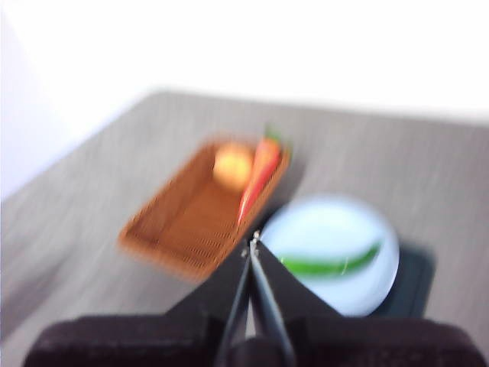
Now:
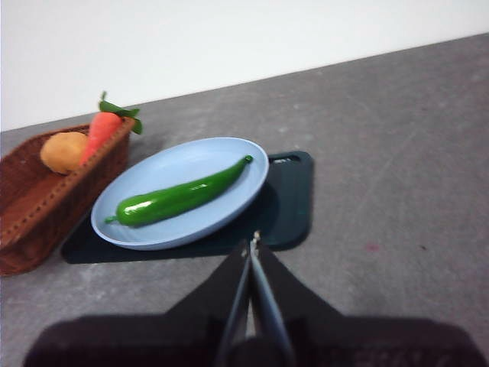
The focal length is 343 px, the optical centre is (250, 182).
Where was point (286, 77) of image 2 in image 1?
[435, 125]
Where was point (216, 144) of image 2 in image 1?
[354, 214]
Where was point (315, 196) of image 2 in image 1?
[427, 309]
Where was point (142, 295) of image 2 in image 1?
hidden
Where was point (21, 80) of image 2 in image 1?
[193, 57]
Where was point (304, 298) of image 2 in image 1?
on the gripper
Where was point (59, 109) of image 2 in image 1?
[218, 88]
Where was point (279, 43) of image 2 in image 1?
[440, 91]
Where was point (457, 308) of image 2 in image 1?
out of view
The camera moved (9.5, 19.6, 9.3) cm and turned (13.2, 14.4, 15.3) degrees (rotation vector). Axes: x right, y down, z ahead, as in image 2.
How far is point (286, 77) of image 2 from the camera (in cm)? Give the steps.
In image 1: (435, 125)
Lens distortion: small
Without the rotation = (435, 125) rotated by (-13.2, -14.4, -15.3) degrees = (324, 175)
Shift in y = 175 - 77 = 98 px
Pixels from centre = 175 - 182 = -7 px
Depth = (focal length × move down - pixels from centre × move ahead) / shift = (343 × 19.6 - (-7) × 9.3) / 98 = (6722.8 - (-65.1)) / 98 = 6787.9 / 98 = 69.3 cm
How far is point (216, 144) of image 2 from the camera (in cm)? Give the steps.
In image 1: (354, 214)
Lens distortion: small
Without the rotation = (354, 214) rotated by (-13.2, -14.4, -15.3) degrees = (283, 275)
Shift in y = 275 - 144 = 131 px
Pixels from centre = 275 - 182 = 93 px
Depth = (focal length × move down - pixels from centre × move ahead) / shift = (343 × 19.6 - 93 × 9.3) / 131 = (6722.8 - 864.9) / 131 = 5857.9 / 131 = 44.7 cm
